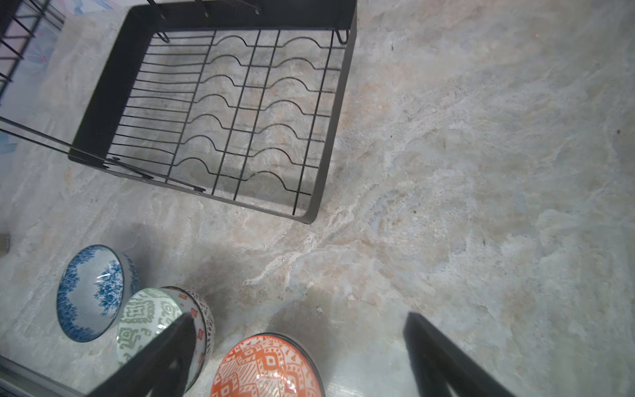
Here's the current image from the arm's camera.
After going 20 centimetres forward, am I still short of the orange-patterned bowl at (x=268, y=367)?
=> No.
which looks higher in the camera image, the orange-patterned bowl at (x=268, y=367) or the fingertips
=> The fingertips are higher in the camera image.
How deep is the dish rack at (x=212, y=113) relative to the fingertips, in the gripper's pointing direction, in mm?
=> Around 344 millimetres forward.
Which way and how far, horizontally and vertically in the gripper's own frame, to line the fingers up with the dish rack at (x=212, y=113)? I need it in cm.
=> The gripper should go 14.8 centimetres to the left and 3.8 centimetres up.
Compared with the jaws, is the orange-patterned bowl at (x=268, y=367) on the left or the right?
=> Going by the photo, left.
